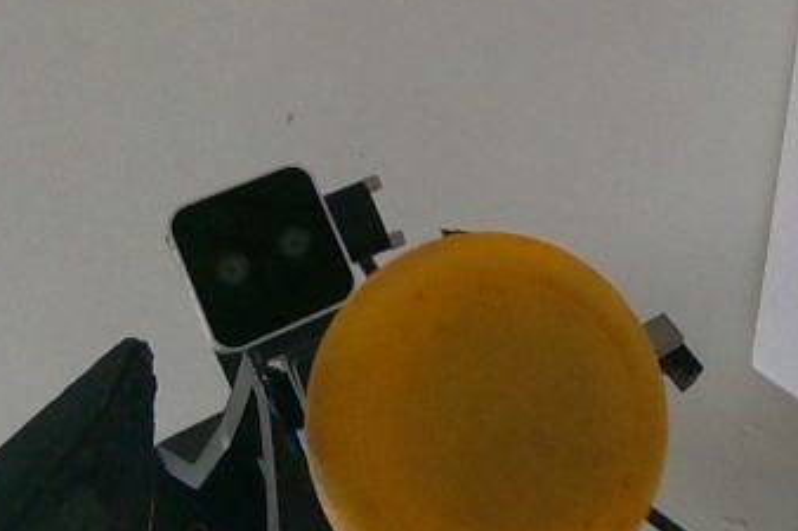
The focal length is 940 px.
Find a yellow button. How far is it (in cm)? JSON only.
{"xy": [487, 428], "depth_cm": 9.3}
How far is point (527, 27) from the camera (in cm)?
83.5
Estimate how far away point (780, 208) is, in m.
0.806
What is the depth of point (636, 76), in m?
0.837
